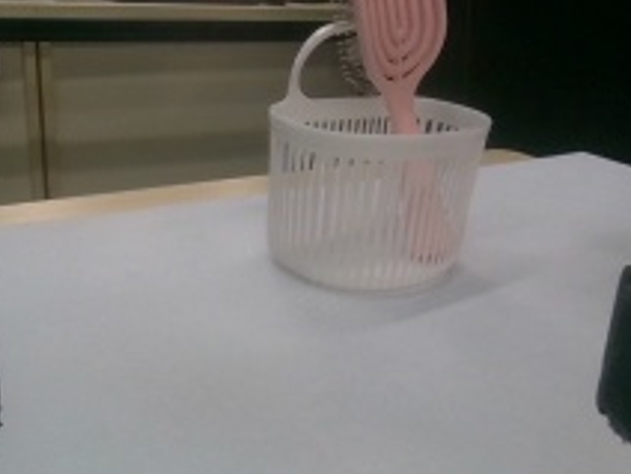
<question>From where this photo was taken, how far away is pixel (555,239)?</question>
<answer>497 mm</answer>
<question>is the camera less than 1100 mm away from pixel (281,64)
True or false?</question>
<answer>false</answer>
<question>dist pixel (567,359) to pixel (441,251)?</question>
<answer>92 mm</answer>
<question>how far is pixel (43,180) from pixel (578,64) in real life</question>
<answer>1140 mm</answer>
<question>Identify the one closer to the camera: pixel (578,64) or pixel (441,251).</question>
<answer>pixel (441,251)</answer>
